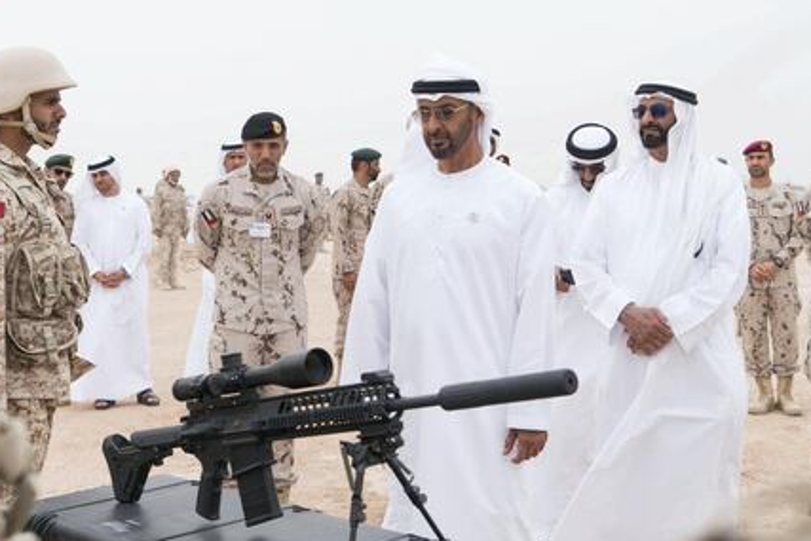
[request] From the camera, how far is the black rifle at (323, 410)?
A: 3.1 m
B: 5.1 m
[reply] A
